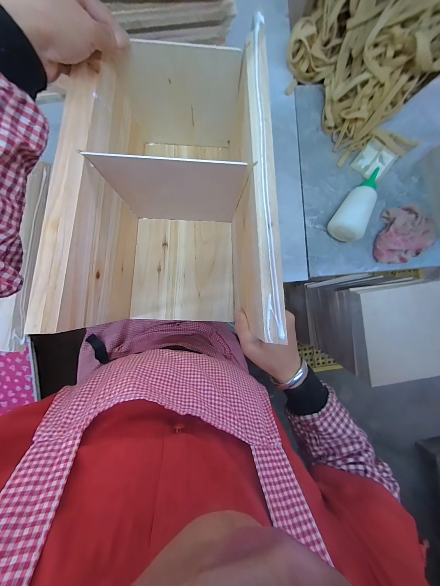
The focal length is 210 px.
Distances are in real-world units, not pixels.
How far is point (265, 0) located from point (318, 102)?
221mm

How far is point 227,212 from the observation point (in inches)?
16.45

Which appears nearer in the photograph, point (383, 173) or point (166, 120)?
point (166, 120)

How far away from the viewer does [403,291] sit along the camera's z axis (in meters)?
0.418

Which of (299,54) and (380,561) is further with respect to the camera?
(299,54)

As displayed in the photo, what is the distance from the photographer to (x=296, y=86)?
450 mm

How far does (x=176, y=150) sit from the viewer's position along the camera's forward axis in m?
0.424

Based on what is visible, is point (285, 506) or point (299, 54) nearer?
point (285, 506)

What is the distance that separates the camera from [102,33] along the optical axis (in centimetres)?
22.5

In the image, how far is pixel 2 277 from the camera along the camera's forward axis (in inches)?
7.86

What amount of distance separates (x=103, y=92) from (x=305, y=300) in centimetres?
62.5

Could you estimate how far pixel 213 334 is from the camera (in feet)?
1.773

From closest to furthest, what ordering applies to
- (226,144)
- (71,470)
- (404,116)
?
(71,470) < (226,144) < (404,116)

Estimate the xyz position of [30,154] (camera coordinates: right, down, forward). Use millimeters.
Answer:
(-182, -134, 206)

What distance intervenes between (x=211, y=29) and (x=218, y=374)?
540 mm

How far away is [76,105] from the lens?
23.6 centimetres

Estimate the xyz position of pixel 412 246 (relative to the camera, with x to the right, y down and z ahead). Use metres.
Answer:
(0.398, -0.095, 0.443)

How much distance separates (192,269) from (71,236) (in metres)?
0.222

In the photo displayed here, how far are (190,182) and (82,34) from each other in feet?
0.710

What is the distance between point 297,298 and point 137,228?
53.7cm

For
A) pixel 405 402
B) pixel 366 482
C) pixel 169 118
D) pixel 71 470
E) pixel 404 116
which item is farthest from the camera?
pixel 405 402

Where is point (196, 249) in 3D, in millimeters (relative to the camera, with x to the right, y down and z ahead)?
(-47, -86, 426)

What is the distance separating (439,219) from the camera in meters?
0.439
